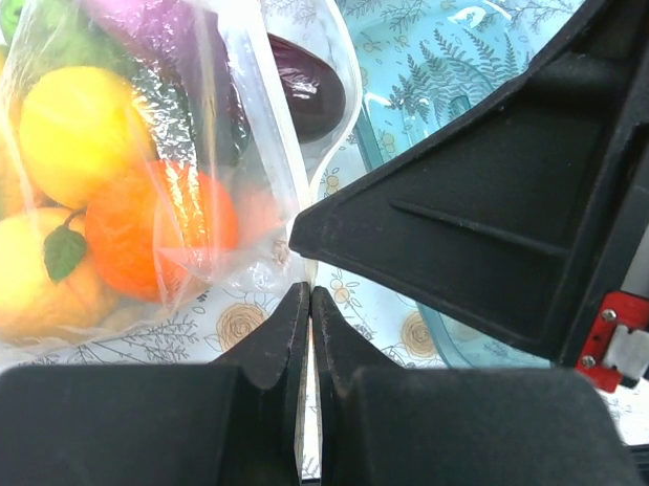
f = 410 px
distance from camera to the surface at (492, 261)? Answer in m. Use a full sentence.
The surface at (492, 261) has a depth from the camera of 0.11 meters.
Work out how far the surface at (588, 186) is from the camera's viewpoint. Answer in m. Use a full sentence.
The surface at (588, 186) sits 0.09 meters from the camera.
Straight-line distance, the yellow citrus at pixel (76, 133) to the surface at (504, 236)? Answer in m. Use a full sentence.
Taking depth into account, the yellow citrus at pixel (76, 133) and the surface at (504, 236) are 0.19 meters apart.
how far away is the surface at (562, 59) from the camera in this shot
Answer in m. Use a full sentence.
In this image, the depth of the surface at (562, 59) is roughly 0.09 meters.
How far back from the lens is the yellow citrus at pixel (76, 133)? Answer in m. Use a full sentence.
From the viewpoint of this photo, the yellow citrus at pixel (76, 133) is 0.19 meters away.
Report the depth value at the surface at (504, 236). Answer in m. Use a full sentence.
The depth of the surface at (504, 236) is 0.10 meters.
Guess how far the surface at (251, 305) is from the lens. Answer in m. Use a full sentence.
From the viewpoint of this photo, the surface at (251, 305) is 0.31 meters away.
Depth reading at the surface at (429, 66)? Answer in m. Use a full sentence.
Measured from the camera, the surface at (429, 66) is 0.36 meters away.
